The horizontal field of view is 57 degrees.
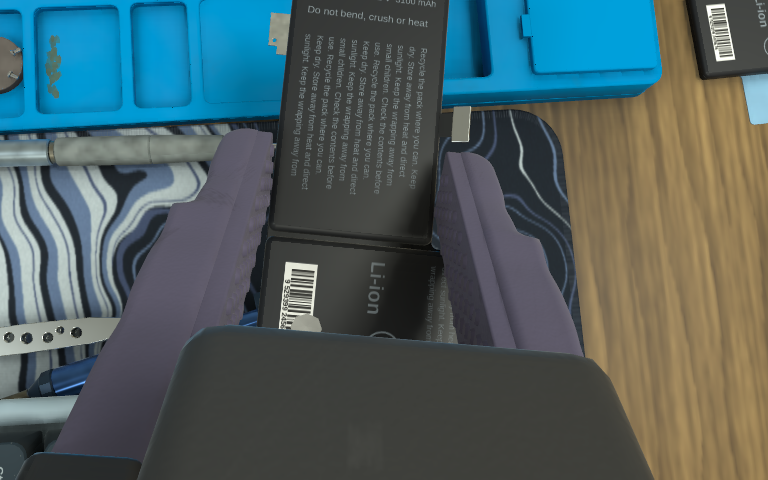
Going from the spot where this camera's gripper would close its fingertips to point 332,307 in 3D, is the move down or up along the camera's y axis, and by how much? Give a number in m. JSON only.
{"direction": "down", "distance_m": 0.031}

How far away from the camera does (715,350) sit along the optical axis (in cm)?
25.6

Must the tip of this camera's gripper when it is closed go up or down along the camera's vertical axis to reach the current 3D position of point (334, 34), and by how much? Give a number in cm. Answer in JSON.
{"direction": "up", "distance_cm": 3.5}

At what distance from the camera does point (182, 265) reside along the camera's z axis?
0.110 m

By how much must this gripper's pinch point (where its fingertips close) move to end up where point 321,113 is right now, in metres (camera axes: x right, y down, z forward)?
(-0.009, -0.015, 0.004)

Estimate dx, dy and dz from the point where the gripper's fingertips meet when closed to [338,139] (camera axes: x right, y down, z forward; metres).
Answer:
(-0.005, -0.009, 0.003)

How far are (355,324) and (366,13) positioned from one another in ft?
0.253

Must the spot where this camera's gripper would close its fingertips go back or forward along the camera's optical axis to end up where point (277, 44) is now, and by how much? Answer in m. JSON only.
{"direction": "forward", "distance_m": 0.081}

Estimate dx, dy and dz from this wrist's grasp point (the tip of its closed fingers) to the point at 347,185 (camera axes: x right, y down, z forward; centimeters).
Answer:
(-0.2, 0.3, 0.2)

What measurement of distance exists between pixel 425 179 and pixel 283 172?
34 millimetres

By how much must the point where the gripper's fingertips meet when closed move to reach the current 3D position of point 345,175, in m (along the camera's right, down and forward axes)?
(-0.003, 0.000, 0.002)

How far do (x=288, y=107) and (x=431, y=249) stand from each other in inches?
1.92

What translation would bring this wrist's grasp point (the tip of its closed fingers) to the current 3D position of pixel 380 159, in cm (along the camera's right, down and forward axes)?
(0.6, -0.4, 0.4)

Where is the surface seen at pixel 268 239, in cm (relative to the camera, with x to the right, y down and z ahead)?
(-2.7, 0.0, 16.7)

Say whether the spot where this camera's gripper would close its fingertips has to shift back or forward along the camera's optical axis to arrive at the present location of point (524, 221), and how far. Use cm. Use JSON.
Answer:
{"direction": "forward", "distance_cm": 8.4}

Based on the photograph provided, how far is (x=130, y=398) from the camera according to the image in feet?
0.279

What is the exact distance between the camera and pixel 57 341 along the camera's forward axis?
22.7 cm

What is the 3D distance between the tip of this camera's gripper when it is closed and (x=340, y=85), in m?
0.023

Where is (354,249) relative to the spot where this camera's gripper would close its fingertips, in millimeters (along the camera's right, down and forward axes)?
(-1, 18, 0)

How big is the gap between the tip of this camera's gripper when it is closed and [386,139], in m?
0.012
